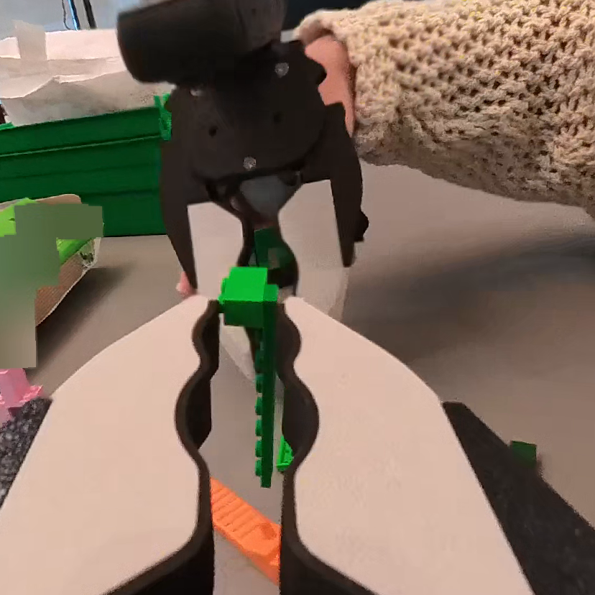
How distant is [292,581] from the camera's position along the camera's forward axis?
0.234 feet

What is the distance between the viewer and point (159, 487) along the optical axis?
76 millimetres

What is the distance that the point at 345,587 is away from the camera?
0.065m

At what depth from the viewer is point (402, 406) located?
95 millimetres

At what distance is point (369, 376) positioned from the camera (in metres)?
0.102

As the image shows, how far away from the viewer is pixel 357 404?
9.5 cm

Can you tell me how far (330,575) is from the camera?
66 millimetres

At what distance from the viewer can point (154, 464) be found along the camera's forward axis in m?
0.079
